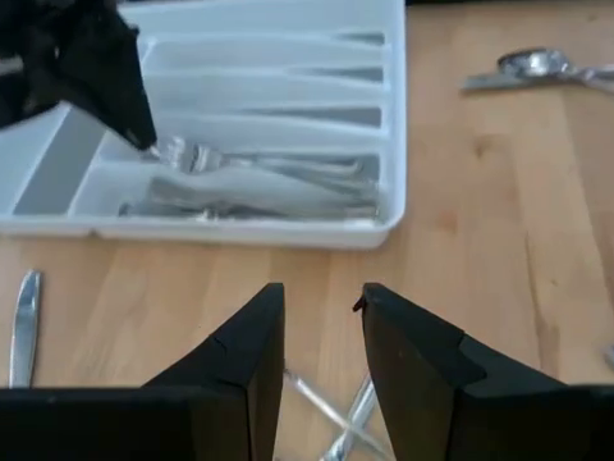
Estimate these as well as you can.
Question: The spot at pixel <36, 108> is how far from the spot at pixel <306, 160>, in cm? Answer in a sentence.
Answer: The real-world distance between the spot at pixel <306, 160> and the spot at pixel <36, 108> is approximately 21 centimeters.

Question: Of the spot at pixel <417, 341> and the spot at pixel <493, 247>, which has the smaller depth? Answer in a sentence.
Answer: Between the spot at pixel <417, 341> and the spot at pixel <493, 247>, the lens is nearest to the spot at pixel <417, 341>.

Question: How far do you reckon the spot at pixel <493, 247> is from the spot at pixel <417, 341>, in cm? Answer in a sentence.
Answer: The Euclidean distance from the spot at pixel <493, 247> to the spot at pixel <417, 341> measures 26 centimeters.

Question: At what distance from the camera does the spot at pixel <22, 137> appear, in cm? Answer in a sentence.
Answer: In camera coordinates, the spot at pixel <22, 137> has a depth of 41 centimeters.

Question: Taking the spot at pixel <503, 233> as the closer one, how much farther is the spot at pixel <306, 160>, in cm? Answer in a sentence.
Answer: Relative to the spot at pixel <503, 233>, the spot at pixel <306, 160> is further back by 6 centimeters.

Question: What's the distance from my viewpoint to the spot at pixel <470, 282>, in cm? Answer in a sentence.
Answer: The spot at pixel <470, 282> appears at a camera distance of 30 centimeters.

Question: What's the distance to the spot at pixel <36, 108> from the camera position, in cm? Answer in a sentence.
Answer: The depth at the spot at pixel <36, 108> is 28 centimeters.

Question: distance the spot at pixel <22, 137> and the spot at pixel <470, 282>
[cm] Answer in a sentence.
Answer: Taking depth into account, the spot at pixel <22, 137> and the spot at pixel <470, 282> are 45 centimeters apart.

